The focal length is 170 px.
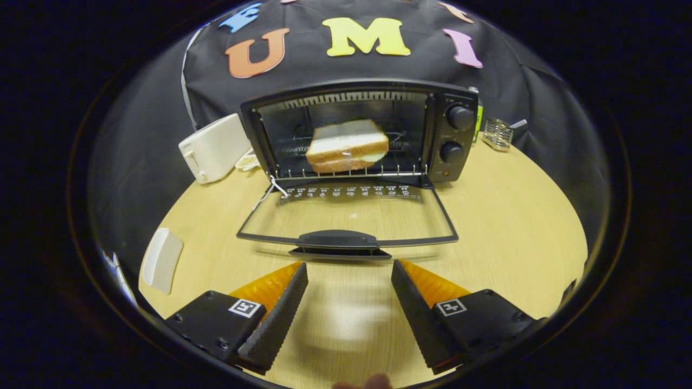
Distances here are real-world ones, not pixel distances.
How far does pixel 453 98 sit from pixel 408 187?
18.0 centimetres

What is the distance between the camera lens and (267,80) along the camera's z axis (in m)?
0.495

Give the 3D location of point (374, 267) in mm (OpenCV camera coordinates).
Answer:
(28, 95, 187)

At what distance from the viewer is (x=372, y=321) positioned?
0.130 metres

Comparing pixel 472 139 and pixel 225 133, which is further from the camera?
pixel 225 133

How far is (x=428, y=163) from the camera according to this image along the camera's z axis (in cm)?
24.7

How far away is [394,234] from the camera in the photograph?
219mm

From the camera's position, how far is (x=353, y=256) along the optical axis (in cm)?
17.8

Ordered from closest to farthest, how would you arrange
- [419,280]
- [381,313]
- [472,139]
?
[419,280]
[381,313]
[472,139]

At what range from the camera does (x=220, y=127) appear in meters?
0.325

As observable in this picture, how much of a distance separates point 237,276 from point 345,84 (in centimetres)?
32.7

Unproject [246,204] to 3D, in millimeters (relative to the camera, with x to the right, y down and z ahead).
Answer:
(-209, 17, 305)

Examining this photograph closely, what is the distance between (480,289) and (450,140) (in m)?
0.236

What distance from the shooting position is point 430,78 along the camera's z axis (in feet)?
1.628

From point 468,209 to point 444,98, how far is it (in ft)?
0.649

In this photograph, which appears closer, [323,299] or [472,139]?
[323,299]

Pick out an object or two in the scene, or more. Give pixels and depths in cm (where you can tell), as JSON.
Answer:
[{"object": "round pale wooden table", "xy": [503, 227]}, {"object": "black toaster oven", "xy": [448, 133], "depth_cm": 20.2}, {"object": "white toaster", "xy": [216, 148], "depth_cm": 34.2}]

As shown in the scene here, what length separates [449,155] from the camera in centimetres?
21.8
